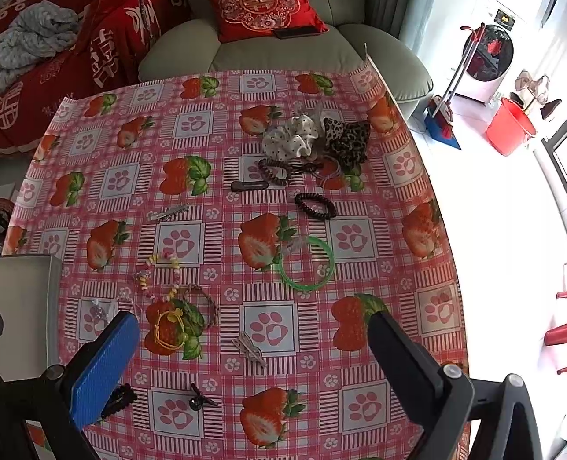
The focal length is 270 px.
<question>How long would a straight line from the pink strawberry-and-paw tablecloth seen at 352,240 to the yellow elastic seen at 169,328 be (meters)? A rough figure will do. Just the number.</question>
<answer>0.29</answer>
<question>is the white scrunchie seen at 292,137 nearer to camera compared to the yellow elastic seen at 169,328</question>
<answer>nope</answer>
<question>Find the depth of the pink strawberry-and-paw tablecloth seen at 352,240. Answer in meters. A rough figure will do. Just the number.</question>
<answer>0.40</answer>
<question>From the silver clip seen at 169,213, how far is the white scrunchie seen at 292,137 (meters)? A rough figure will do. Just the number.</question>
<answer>0.23</answer>
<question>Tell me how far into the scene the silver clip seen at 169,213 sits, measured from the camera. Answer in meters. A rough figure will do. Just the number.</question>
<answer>0.39</answer>
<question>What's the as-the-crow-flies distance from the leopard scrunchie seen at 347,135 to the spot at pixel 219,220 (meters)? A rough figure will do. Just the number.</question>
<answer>0.25</answer>
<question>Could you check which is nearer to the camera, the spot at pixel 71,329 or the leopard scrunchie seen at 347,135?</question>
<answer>spot at pixel 71,329</answer>
